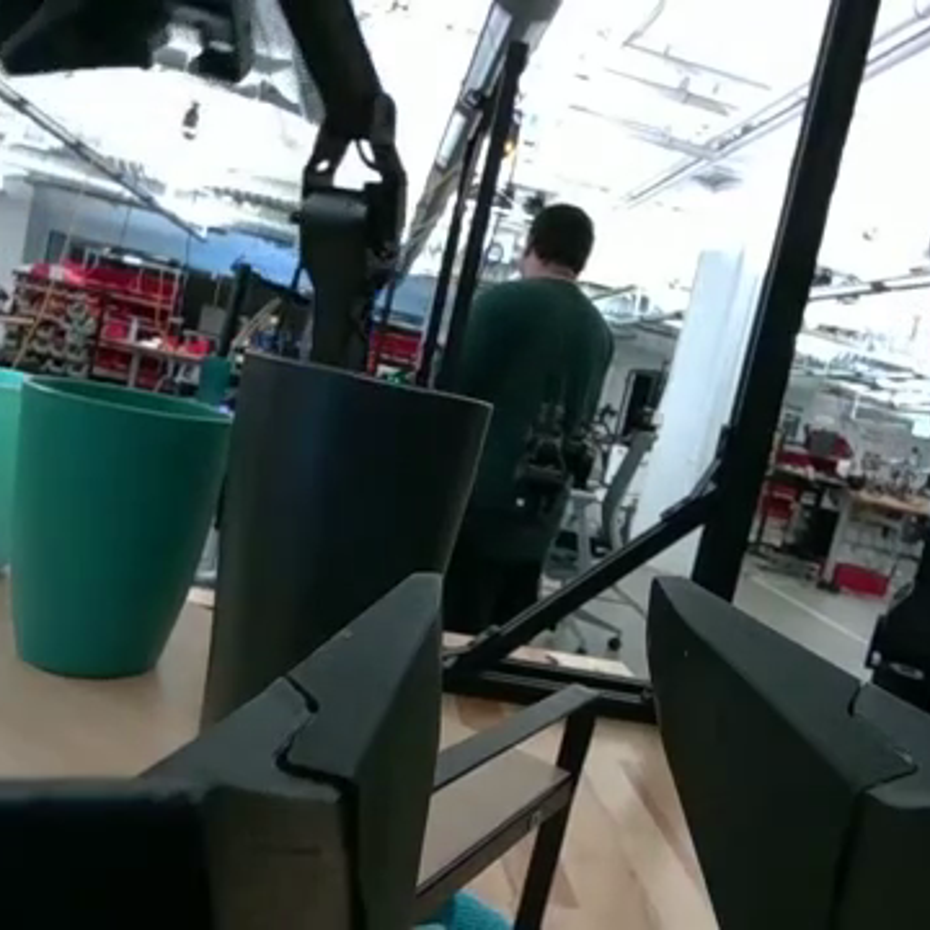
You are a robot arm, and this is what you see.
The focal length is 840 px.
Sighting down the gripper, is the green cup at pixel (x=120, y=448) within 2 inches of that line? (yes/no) No
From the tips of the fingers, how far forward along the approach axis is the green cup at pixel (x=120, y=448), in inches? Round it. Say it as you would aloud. Seven inches
